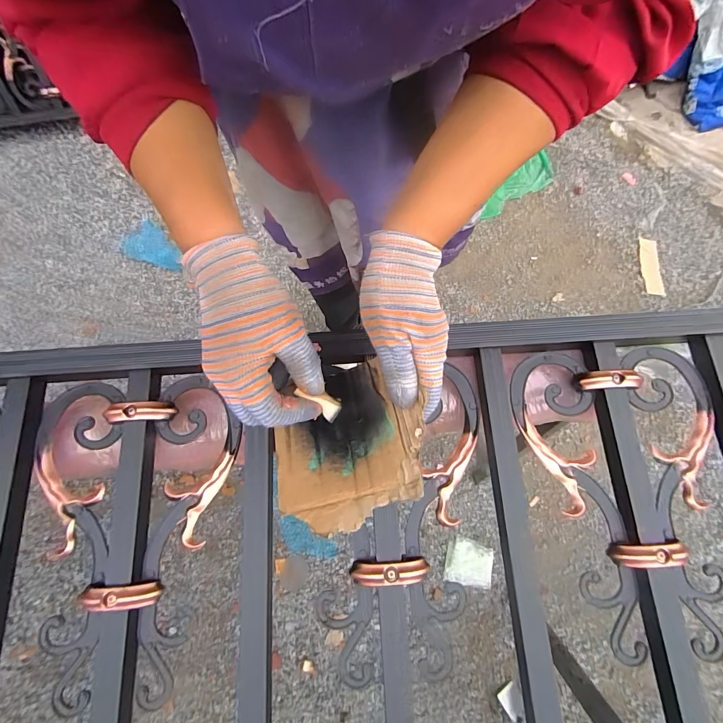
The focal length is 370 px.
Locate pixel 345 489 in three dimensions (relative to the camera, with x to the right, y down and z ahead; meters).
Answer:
(-0.012, 0.099, 0.288)

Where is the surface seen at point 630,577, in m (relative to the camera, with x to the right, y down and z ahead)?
(0.278, 0.223, 0.385)

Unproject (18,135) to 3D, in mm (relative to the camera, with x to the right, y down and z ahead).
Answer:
(-1246, -820, 1356)

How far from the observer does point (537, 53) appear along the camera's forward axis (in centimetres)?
21.4

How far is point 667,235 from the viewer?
1292mm

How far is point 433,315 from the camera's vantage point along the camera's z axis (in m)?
0.27

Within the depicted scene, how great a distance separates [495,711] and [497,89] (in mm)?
1203

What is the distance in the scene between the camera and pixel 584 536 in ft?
3.31

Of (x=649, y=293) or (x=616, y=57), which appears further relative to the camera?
(x=649, y=293)

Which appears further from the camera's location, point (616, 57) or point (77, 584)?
point (77, 584)

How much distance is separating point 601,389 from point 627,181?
4.331ft

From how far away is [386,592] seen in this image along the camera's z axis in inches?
14.86

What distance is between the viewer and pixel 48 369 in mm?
443

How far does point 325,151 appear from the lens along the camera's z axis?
348 millimetres

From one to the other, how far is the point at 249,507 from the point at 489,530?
80.5 centimetres

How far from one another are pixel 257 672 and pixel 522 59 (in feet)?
1.70

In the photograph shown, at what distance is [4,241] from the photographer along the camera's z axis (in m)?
1.24

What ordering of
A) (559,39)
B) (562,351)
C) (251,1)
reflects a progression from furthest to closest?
(562,351) → (559,39) → (251,1)

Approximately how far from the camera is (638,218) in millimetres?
1295

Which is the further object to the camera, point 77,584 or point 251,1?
point 77,584

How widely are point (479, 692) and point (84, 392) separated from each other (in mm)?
1058

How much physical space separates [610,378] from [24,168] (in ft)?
6.14

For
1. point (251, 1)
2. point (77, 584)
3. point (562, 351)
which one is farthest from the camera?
point (77, 584)
